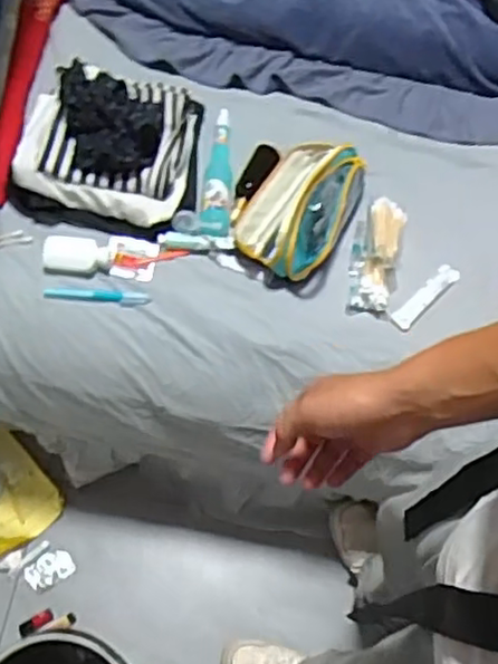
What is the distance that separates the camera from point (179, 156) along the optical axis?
3.603 ft

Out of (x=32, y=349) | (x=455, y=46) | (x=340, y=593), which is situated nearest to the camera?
(x=32, y=349)

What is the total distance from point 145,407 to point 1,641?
0.56 metres

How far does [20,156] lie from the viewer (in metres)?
1.08

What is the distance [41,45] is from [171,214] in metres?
0.42

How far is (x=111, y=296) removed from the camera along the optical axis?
105.9 cm

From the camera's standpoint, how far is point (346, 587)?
1.37 metres

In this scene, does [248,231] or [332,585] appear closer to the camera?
[248,231]

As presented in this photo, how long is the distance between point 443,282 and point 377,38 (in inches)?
17.43

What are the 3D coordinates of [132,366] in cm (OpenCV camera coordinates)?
(-16.6, 4.9, 104.6)

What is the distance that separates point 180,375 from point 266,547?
50.9 cm

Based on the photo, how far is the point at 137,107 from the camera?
1.09 meters

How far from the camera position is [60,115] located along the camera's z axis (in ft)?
3.51

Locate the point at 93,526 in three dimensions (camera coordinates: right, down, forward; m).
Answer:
(-0.297, 0.370, 1.383)

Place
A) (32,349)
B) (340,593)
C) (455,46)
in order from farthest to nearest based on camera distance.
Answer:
(340,593), (455,46), (32,349)

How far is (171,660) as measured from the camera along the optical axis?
1297 millimetres

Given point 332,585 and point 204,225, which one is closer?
point 204,225

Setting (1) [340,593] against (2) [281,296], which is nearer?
(2) [281,296]

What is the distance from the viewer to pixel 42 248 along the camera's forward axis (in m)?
1.07

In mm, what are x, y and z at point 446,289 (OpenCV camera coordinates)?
(289, -62, 1094)

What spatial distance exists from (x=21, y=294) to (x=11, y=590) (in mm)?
606

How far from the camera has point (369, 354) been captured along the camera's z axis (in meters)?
1.04

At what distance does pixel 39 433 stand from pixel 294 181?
0.62 metres
